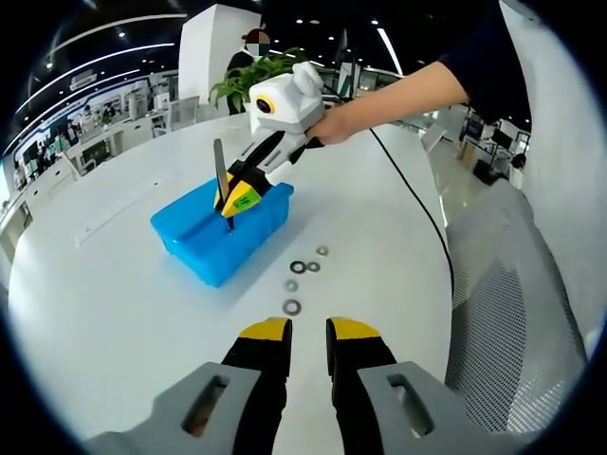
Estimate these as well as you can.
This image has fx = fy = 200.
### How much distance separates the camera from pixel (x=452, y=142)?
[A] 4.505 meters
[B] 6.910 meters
A

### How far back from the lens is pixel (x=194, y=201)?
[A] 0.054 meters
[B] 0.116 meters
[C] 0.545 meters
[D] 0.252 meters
D

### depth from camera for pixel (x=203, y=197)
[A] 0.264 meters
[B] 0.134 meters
A

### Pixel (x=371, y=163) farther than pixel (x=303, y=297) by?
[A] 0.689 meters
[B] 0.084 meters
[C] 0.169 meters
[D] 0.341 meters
D

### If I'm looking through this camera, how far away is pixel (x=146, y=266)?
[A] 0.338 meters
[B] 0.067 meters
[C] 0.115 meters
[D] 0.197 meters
D

